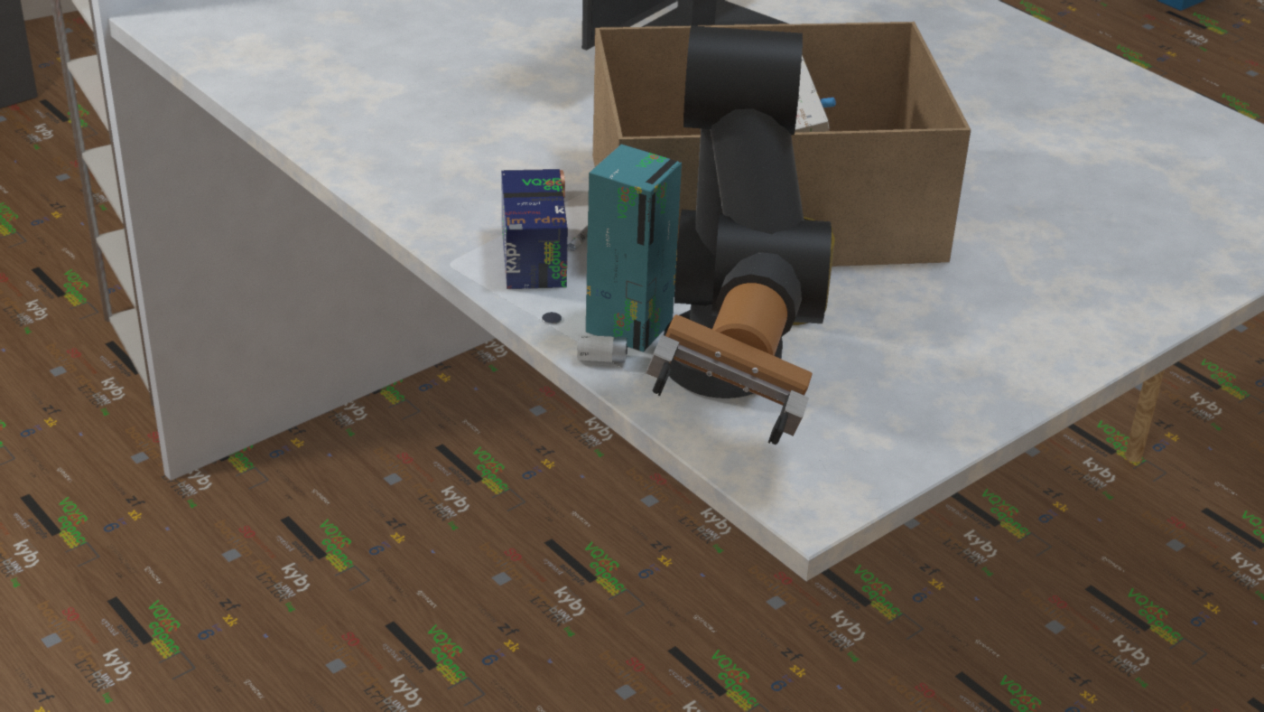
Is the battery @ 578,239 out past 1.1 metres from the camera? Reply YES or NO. YES.
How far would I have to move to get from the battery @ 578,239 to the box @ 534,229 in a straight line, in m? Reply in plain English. The distance is about 0.12 metres.
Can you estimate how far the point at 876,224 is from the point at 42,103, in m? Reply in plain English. Approximately 2.50 metres.
